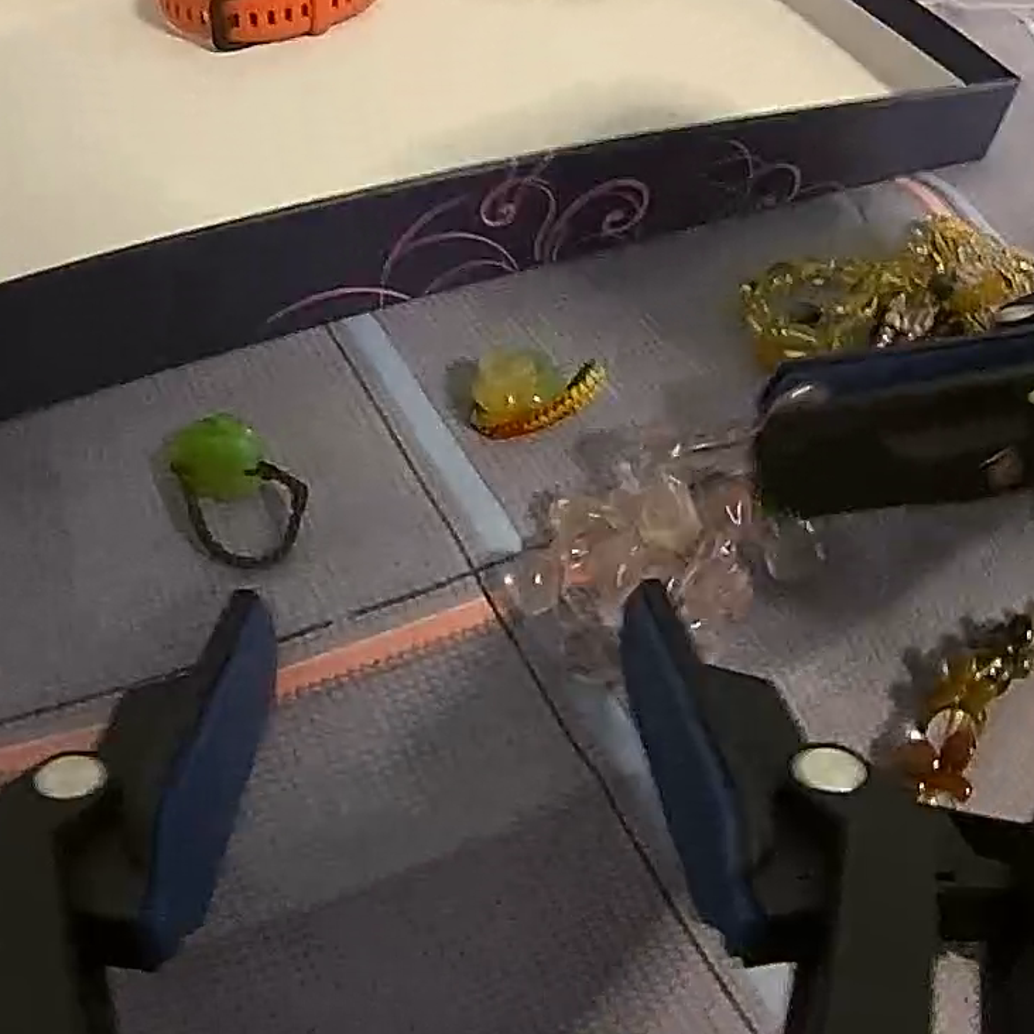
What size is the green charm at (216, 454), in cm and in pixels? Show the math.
Physical size ≈ 1.4 cm
Opposite edges: (216, 413), (216, 500)
Size in the image = 500 - 413 = 87 px
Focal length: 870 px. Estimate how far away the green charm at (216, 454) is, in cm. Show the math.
Depth = focal length × physical size / size in the image = 870 × 1.4 / 87 = 14.0 cm
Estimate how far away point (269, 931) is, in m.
0.099
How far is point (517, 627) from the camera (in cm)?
13.2
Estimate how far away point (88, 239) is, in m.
0.183
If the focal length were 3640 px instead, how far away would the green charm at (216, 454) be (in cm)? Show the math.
Depth = focal length × physical size / size in the image = 3640 × 1.4 / 87 = 58.6 cm
